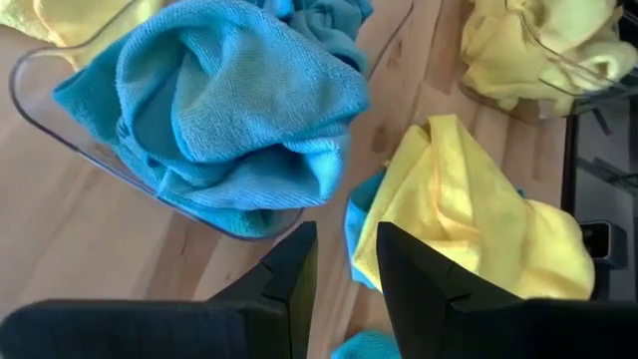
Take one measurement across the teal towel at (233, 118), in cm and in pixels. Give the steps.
True span ≈ 16.9 cm
Edges: (75, 118), (353, 118)
Span in pixels = 353 - 75 = 278 px
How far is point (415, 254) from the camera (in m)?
0.08
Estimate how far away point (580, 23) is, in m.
0.33
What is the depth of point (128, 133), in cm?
19.4
